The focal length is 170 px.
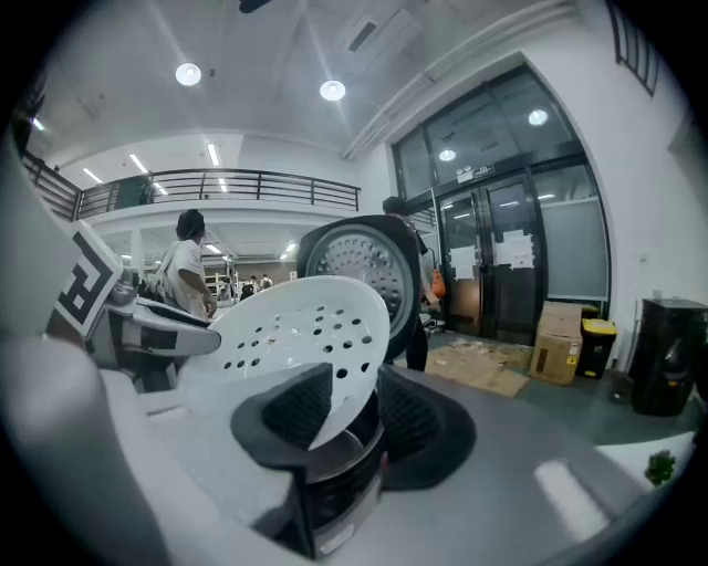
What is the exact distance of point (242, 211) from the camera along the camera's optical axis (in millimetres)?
2821

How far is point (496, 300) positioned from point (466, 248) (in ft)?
3.143

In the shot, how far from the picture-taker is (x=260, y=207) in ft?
9.589

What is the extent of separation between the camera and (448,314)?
2812mm

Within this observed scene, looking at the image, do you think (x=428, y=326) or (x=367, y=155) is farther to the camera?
(x=367, y=155)

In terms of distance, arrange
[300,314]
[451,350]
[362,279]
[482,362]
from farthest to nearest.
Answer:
[451,350] > [482,362] > [362,279] > [300,314]

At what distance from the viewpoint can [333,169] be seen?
4023 mm

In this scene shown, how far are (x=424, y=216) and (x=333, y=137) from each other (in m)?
3.216

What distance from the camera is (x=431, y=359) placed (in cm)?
188.1

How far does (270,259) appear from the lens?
6.558m

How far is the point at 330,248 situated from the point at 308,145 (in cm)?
508.0

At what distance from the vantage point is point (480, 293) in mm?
2295

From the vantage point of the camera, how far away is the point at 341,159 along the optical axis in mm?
4144

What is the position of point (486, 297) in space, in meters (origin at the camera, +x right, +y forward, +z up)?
(2.039, 2.228, -0.208)

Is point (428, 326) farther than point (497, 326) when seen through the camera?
Yes

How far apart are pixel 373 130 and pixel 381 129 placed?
0.799 feet

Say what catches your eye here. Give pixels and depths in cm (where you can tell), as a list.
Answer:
- tray (293, 332): 22.1 cm
- cooker (337, 475)

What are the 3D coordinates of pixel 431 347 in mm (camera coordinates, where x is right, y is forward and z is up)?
(1104, 2222, -916)
